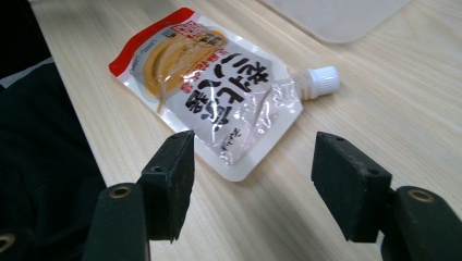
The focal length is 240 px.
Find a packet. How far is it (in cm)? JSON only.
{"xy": [217, 87], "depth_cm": 15.8}
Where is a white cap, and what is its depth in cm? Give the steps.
Pixel: (325, 75)
Endpoints: (319, 69), (324, 93)
Apparent span = √((324 - 319)² + (93 - 69)²) = 25 px
Physical span ≈ 1.7 cm
Depth = focal length · physical span / apparent span = 240 · 1.7 / 25 = 16.3 cm
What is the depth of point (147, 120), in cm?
18.4
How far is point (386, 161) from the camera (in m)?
0.13
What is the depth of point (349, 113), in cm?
15.1
